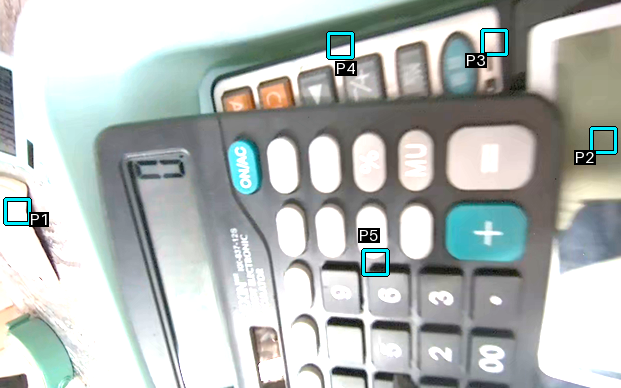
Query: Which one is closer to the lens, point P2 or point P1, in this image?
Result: point P2
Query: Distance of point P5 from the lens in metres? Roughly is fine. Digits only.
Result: 0.12
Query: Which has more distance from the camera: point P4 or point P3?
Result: point P4
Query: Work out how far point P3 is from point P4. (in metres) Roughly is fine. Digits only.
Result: 0.05
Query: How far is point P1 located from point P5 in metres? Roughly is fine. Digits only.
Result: 0.54
